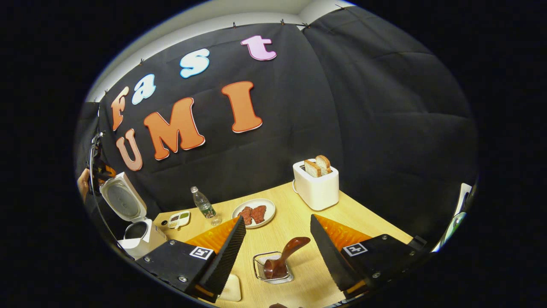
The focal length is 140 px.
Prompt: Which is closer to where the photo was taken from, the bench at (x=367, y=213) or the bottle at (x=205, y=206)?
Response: the bench

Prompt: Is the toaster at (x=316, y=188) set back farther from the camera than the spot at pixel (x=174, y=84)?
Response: no

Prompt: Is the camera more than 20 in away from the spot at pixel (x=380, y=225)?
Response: no

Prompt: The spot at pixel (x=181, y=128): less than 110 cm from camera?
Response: yes

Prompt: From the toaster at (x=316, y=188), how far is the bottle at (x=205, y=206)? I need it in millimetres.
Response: about 439 mm

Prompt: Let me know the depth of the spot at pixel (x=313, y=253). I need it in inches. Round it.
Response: about 11 in

